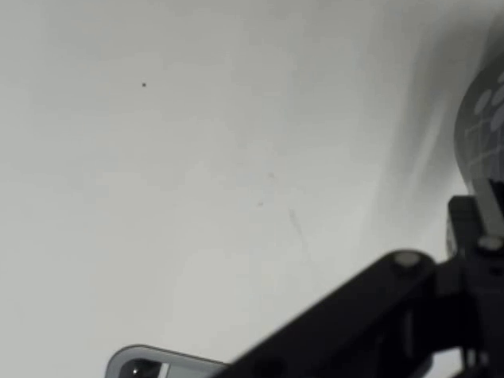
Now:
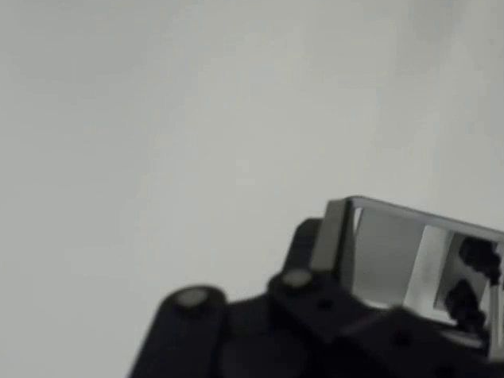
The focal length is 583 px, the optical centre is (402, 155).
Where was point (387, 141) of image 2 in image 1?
[170, 281]
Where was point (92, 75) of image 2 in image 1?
out of view
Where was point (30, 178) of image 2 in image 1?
out of view
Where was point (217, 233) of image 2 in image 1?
out of view
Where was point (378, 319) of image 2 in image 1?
on the gripper
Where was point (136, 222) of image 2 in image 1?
out of view
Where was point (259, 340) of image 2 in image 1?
on the gripper
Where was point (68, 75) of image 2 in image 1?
out of view
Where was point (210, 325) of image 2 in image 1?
on the gripper
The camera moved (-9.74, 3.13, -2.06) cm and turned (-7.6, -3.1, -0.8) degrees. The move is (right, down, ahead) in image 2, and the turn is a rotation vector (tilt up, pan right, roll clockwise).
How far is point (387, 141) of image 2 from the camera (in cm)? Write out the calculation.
Match in image 1: (170, 281)
Lens distortion: small
Without the rotation = (170, 281) rotated by (7.6, 3.1, 0.8) degrees = (209, 197)
Parallax in x = 209 - 387 = -178 px
Pixels from centre = 209 - 402 = -193 px
Depth = (focal length · move right - pixels from centre · move ahead) / parallax = (583 · (-9.74) - (-193) · (-2.06)) / (-178) = (-5678.42 - 397.58) / (-178) = -6076 / (-178) = 34.1 cm
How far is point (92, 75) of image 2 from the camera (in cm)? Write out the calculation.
Match in image 1: out of view, so can't triangulate
Estimated depth ≈ 32.4 cm
